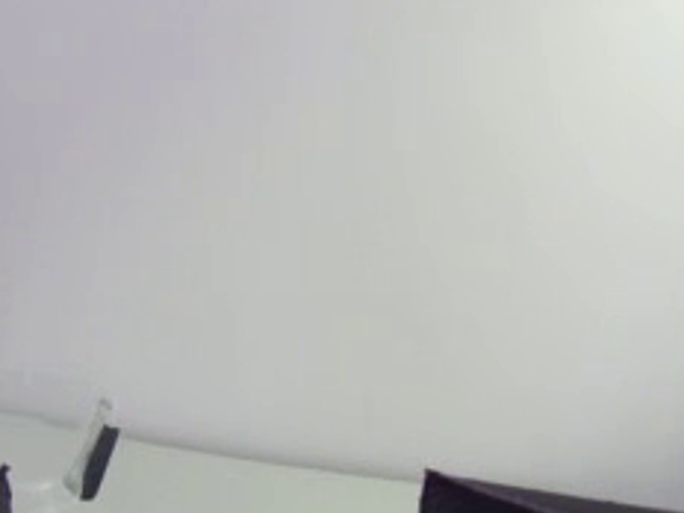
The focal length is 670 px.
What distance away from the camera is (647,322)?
762 mm

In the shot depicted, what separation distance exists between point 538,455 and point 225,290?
43.3 cm

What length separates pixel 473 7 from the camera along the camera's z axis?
698 mm

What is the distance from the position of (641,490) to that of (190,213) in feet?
2.23

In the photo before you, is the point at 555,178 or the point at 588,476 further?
the point at 588,476

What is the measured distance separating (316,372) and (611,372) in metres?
0.36

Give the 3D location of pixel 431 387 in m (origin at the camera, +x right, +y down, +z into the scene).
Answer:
(0.107, 0.150, 0.769)

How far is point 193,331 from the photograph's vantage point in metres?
0.75

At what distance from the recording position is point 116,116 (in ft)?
2.32

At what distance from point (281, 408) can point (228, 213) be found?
0.771 ft

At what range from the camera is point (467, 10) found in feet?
2.29

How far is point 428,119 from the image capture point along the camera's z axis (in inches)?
28.25

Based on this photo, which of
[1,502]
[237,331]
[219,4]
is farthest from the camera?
[237,331]

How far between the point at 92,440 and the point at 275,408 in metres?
0.39

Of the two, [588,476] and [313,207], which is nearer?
[313,207]

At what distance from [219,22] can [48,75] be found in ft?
0.68

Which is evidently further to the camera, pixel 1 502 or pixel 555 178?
pixel 555 178

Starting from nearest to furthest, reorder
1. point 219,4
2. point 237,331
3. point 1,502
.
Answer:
point 1,502 < point 219,4 < point 237,331

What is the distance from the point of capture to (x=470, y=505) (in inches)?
3.51

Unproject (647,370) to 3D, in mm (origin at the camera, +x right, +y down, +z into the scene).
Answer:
(387, 131, 772)

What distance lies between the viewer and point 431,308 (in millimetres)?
752

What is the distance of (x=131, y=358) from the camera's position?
755mm

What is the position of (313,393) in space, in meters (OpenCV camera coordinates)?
(-0.031, 0.158, 0.767)
